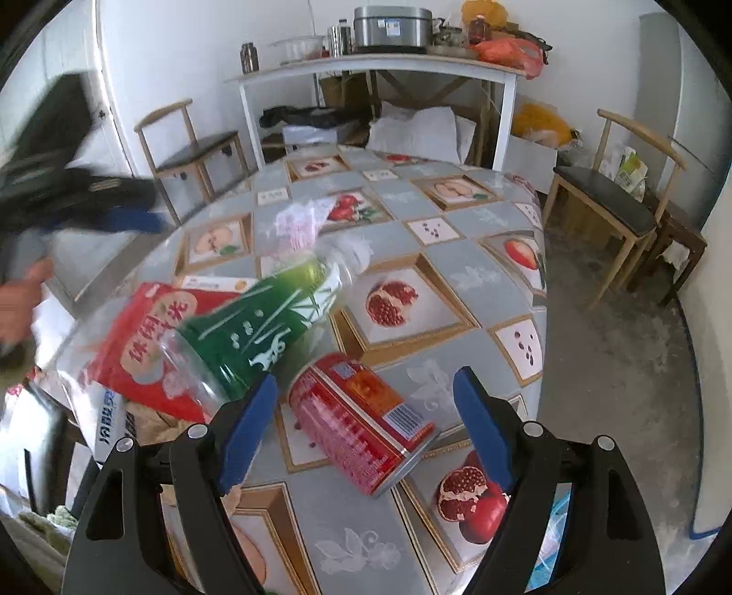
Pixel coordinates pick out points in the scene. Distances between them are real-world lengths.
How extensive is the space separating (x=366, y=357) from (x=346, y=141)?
1.23 meters

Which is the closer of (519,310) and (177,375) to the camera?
(177,375)

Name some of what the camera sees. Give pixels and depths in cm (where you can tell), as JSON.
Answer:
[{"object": "red snack bag", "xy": [151, 343], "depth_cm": 20.9}, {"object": "bench", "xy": [681, 238]}, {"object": "red can", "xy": [362, 426], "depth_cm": 14.8}]

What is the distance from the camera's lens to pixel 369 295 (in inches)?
11.91

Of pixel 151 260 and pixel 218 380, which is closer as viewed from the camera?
pixel 218 380

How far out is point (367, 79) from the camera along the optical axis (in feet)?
5.13

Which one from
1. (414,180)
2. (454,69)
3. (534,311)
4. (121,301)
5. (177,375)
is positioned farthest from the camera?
(454,69)

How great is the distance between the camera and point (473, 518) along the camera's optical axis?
147 millimetres

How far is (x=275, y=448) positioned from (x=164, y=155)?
1.69 meters

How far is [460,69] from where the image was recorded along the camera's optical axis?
22.22 inches

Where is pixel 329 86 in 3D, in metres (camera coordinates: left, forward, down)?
(0.211, 1.382, -1.353)

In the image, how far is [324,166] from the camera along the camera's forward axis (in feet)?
1.85

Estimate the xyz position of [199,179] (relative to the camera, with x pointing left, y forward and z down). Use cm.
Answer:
(77.1, 107.7, -57.9)

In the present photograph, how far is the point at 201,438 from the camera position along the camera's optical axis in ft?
0.21

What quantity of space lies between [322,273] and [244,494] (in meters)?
0.20

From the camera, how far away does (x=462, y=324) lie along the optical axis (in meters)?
0.27

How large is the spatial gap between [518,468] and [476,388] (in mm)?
37

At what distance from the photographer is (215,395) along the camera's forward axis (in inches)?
6.06
